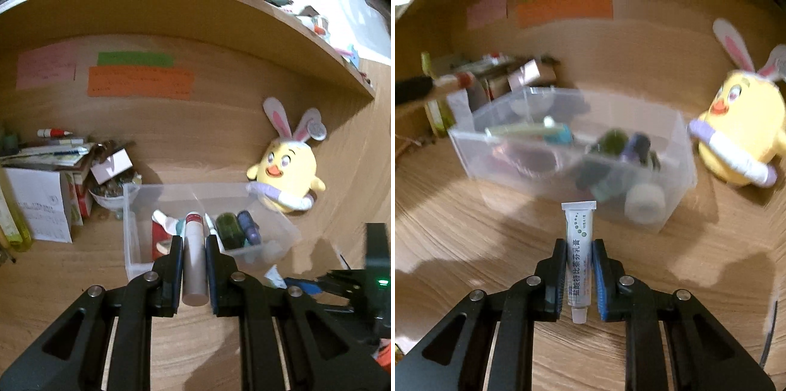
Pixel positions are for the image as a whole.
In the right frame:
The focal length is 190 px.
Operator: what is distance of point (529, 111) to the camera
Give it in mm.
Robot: 295 mm
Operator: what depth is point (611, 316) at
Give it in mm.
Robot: 64 mm
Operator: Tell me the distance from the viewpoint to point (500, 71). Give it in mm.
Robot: 274 mm
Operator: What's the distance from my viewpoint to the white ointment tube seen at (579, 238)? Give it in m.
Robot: 0.118 m
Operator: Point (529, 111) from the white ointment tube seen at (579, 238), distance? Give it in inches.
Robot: 10.7 in
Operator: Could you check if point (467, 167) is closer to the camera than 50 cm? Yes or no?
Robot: yes
